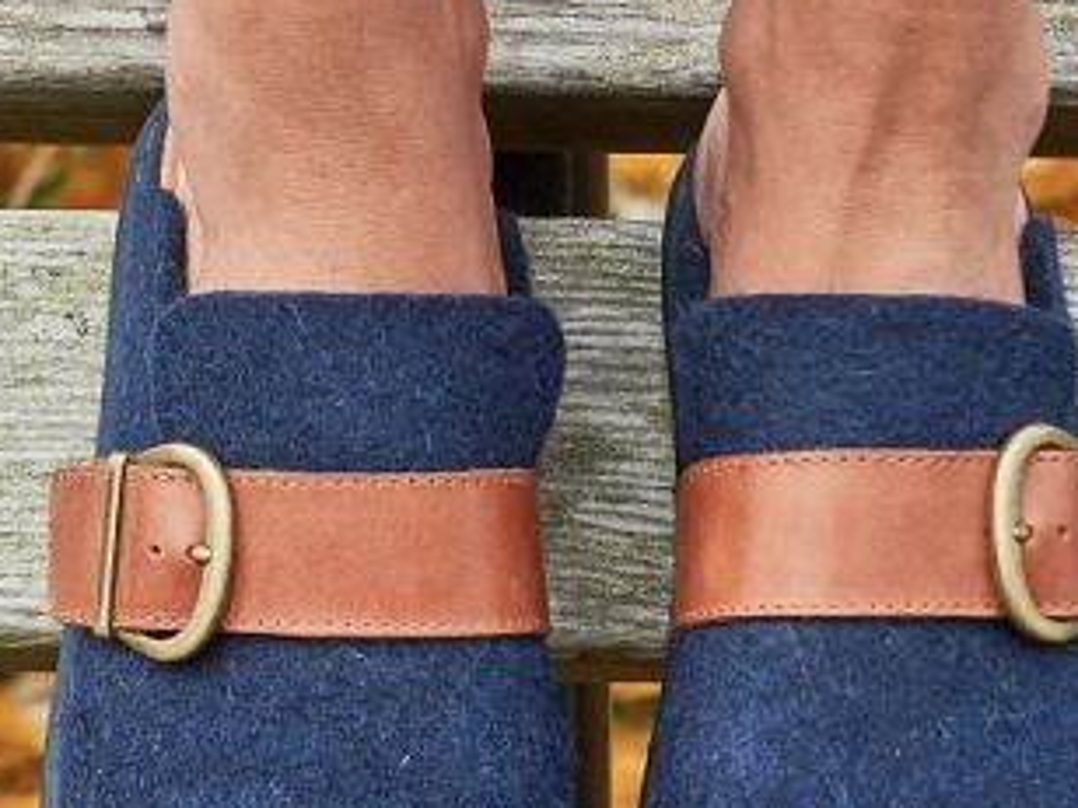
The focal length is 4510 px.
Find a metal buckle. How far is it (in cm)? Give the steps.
Pixel: (201, 554)
Opposite edges: (162, 662), (176, 442)
Apparent size = √((176 - 162)² + (662 - 442)²) = 220 px
Actual size ≈ 4.2 cm
Distance = focal length × actual size / apparent size = 4510 × 4.2 / 220 = 86.1 cm
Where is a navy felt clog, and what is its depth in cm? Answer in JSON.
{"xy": [313, 732], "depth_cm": 84.5}
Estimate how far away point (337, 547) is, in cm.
85.4
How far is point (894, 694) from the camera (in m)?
0.85
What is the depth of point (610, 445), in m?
1.01
